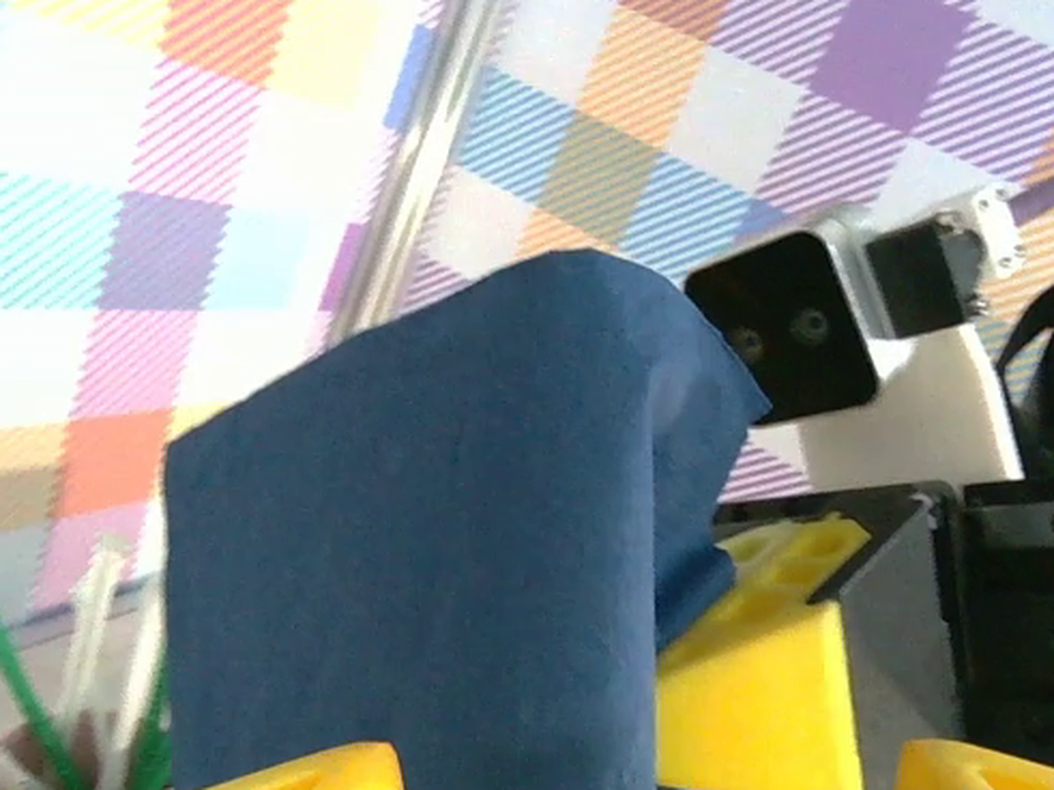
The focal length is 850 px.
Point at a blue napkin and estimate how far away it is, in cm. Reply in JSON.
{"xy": [441, 539], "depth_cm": 11.0}
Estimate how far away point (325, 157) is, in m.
0.688
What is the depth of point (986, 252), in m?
0.184
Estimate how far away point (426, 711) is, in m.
0.108
